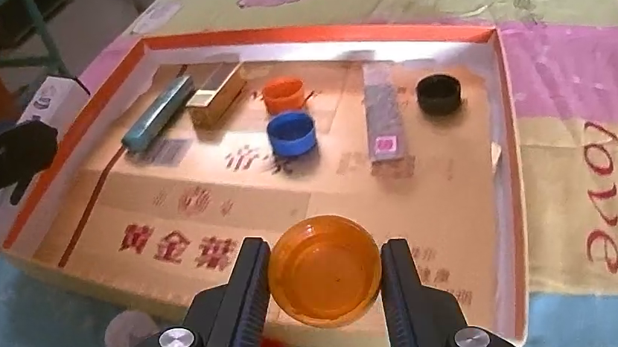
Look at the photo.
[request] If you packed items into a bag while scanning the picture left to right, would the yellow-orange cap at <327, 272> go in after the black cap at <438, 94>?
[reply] no
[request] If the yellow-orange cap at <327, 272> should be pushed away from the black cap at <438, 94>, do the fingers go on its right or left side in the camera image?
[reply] right
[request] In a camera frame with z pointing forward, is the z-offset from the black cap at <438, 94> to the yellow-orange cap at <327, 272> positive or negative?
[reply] negative
